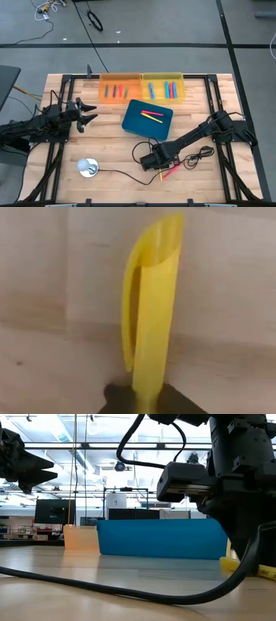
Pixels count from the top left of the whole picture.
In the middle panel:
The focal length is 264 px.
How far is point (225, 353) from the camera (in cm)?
9.6
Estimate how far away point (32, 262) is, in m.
0.083
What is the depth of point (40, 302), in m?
0.089
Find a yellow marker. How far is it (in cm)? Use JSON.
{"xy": [147, 308], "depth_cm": 8.7}
